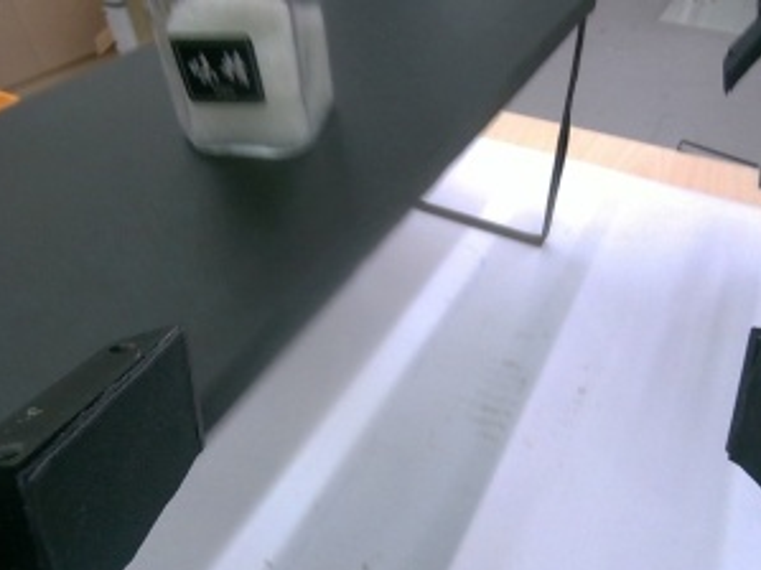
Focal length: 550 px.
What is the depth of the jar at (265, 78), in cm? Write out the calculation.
Actual size ~ 5.8 cm
Edges: (166, 78), (329, 78)
Size in pixels = 329 - 166 = 163 px
Distance = focal length * actual size / size in pixels = 550 * 5.8 / 163 = 19.6 cm
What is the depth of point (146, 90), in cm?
23.7
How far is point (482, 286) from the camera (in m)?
0.43
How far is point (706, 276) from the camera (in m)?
0.44
